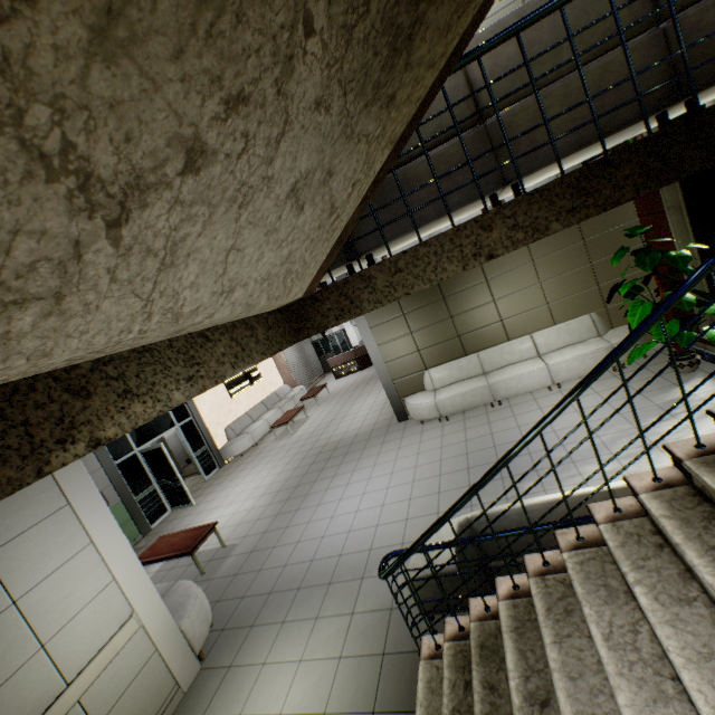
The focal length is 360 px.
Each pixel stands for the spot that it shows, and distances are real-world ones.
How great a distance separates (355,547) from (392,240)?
453 centimetres

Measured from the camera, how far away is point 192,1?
0.70 meters

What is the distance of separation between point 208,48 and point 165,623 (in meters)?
5.48

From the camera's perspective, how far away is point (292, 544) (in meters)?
6.11

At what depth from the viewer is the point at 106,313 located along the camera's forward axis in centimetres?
105

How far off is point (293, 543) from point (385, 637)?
2766mm

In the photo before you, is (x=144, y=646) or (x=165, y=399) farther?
(x=144, y=646)

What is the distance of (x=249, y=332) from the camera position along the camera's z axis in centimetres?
228

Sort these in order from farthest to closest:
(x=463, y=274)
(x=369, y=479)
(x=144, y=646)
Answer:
(x=463, y=274) → (x=369, y=479) → (x=144, y=646)

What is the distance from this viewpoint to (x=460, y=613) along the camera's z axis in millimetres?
3652

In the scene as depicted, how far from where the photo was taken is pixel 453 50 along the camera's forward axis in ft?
6.64

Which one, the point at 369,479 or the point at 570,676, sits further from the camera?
the point at 369,479

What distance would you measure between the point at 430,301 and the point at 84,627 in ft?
25.4

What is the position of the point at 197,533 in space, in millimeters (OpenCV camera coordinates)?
(-3060, 3359, 6824)

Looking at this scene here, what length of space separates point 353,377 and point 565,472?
13.3 meters

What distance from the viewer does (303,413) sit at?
14.9 m

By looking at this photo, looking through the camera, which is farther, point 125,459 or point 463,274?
point 125,459

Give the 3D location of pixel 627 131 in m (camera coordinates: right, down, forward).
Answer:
(1.83, -1.53, 2.42)

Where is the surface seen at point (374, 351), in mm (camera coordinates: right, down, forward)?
(440, -156, 9078)

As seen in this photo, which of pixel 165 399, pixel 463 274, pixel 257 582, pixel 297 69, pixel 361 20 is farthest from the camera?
pixel 463 274

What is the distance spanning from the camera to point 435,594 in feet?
11.6

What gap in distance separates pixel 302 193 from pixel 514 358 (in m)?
7.54

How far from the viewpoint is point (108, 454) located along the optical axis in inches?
362
